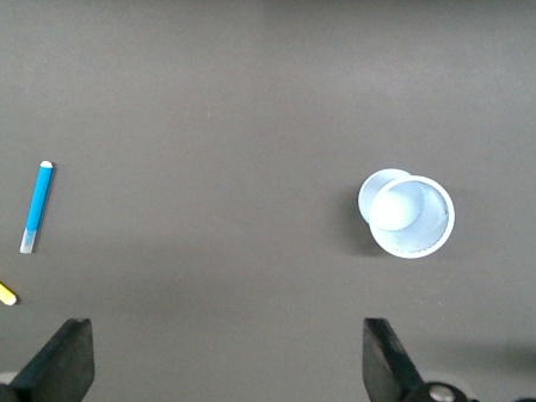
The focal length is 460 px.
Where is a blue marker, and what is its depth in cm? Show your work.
Position in the image: (45, 169)
Endpoints: (25, 252), (47, 162)
Size in the image = √((47 − 25)² + (252 − 162)²) = 93 px
Physical size ≈ 13.4 cm
Distance from the camera = focal length × physical size / size in the image = 460 × 13.4 / 93 = 66.3 cm
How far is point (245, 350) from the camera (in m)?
0.634
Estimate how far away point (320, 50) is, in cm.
58.0
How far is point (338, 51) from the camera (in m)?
0.578
